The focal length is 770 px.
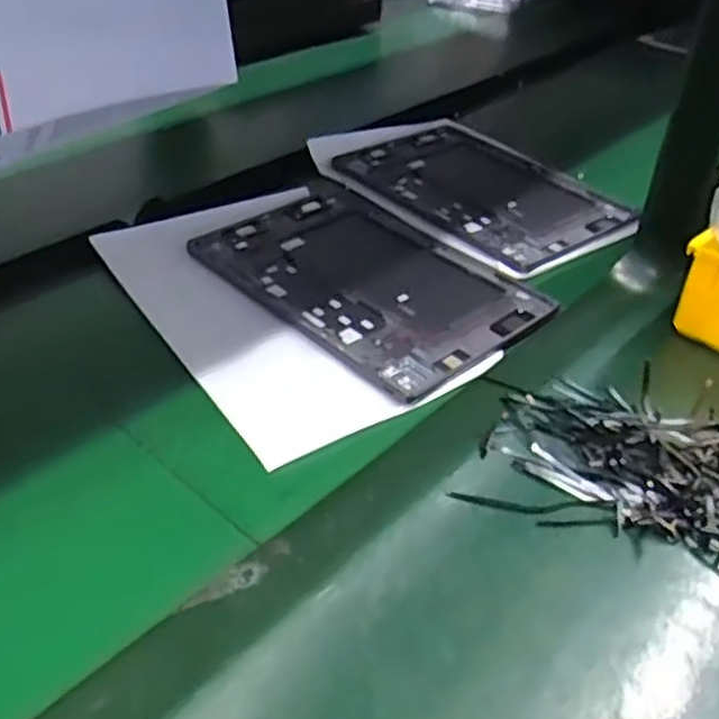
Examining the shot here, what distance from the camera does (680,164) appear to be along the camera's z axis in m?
0.56

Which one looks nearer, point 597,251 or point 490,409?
point 490,409

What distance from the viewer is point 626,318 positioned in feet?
1.87

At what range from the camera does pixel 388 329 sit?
54.3 cm

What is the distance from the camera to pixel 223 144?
1.02 metres

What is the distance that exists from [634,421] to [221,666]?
0.28 m

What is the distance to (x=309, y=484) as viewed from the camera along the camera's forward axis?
0.43 m

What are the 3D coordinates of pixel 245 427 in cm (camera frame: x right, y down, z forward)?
(-6.9, 4.1, 46.3)

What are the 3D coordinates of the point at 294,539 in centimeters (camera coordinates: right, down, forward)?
(-3.3, 9.2, 39.2)

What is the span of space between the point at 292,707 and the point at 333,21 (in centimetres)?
107.8

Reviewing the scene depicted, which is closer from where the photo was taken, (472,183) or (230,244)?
(230,244)

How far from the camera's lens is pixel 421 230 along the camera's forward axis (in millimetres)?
657

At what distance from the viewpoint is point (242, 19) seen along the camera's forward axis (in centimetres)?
118.9

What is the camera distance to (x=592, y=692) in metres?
0.34

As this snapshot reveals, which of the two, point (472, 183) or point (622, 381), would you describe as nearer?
point (622, 381)

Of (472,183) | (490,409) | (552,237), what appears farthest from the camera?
(472,183)

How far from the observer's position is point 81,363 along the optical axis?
1.682 feet

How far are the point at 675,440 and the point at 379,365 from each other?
188 mm

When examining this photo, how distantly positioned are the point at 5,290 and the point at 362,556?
1.154 ft

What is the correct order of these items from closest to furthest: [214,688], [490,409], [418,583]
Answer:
[214,688]
[418,583]
[490,409]

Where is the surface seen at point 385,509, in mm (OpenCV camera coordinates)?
(14, 81, 413)

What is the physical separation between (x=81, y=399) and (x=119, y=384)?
0.082ft

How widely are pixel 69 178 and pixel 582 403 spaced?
29.94 inches
